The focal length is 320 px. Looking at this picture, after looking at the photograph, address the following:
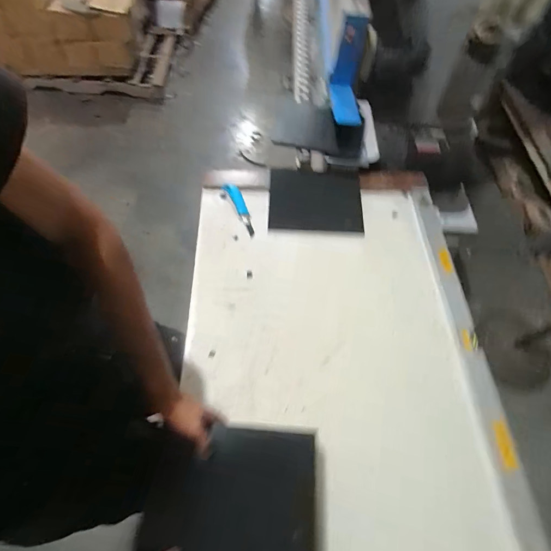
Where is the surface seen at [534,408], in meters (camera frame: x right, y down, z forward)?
(1.221, 0.626, 1.529)

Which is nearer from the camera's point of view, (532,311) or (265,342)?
(265,342)

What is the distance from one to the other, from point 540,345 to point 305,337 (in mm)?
1505

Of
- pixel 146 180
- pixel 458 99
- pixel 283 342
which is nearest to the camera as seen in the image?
pixel 283 342

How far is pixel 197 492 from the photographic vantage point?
21.67 inches

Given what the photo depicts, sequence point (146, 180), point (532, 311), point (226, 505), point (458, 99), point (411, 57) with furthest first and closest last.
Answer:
point (146, 180)
point (532, 311)
point (458, 99)
point (411, 57)
point (226, 505)

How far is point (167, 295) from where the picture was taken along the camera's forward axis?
5.128 ft

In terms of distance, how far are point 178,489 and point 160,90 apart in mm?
2698

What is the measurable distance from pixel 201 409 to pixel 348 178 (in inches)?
32.13

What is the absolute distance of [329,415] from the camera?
687 millimetres

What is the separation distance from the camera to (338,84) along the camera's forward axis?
45.27 inches

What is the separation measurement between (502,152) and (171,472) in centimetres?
270.4

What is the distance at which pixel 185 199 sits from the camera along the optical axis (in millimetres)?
1982

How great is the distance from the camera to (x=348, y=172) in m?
1.020

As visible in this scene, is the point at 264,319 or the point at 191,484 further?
the point at 264,319

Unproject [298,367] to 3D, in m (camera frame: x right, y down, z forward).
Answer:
(0.051, 0.212, 0.734)

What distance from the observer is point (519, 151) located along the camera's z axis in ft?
7.157

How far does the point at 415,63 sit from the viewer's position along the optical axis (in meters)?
1.142

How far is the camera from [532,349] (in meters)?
1.614

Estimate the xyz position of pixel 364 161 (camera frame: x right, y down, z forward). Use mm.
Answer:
(278, -359, 1019)

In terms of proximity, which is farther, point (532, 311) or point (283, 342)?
point (532, 311)

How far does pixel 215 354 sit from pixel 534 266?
6.279 feet

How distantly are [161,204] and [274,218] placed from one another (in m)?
0.978
